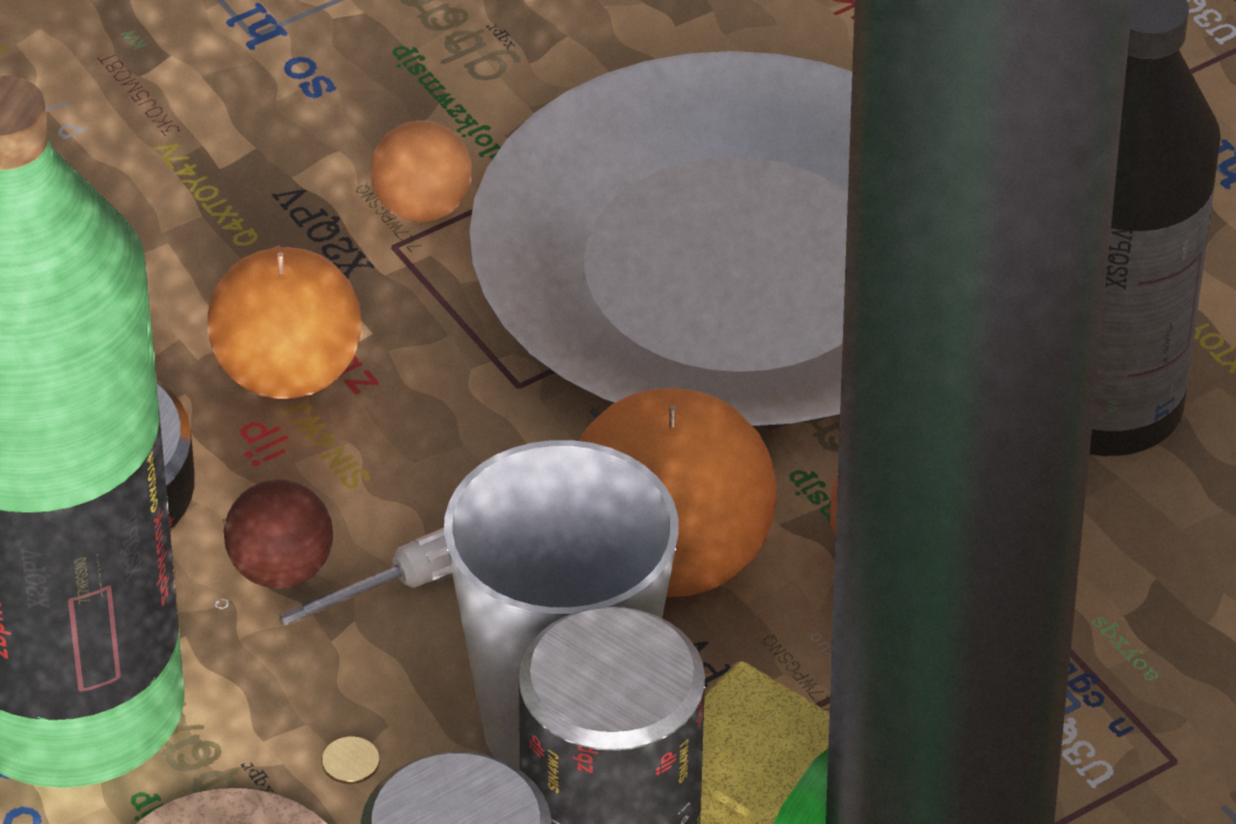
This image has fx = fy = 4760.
Distance of the coin at pixel (x=351, y=760) from the lens (meters)? Format: JSON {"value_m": 1.81}
Checking: how far is the plate at pixel (x=680, y=232) from my camera right now (meters)? Format: JSON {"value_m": 2.01}
Quick sanity check: the cup at pixel (x=550, y=556) more than 3.4 metres out from the camera? Format: JSON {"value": false}
